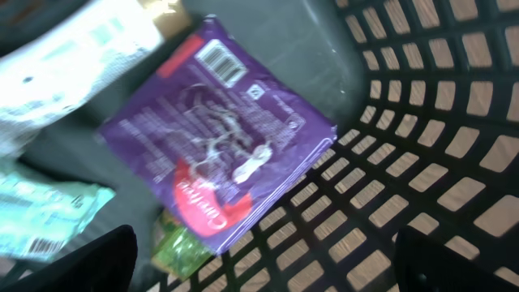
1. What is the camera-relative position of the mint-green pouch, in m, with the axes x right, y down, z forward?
-0.175, 0.054, 0.207
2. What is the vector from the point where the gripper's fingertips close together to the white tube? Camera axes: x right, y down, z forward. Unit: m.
-0.126, -0.093, 0.075
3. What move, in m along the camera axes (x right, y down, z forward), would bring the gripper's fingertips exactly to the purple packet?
-0.026, -0.029, 0.079
